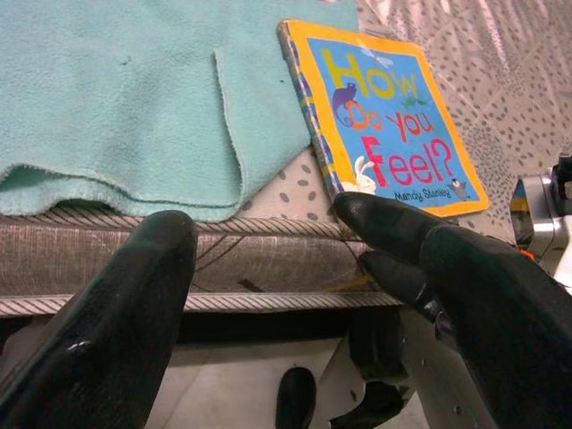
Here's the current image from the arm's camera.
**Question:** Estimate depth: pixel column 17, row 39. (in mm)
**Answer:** Somewhere near 210 mm.

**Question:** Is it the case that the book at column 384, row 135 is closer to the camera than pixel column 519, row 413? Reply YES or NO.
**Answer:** NO

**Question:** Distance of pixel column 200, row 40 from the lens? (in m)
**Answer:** 0.263 m.

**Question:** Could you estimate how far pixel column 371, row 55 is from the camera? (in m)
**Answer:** I'd estimate 0.342 m.

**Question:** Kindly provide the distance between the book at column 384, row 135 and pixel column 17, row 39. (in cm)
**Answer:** approx 26.2 cm

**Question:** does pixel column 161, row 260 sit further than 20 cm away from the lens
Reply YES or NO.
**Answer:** NO

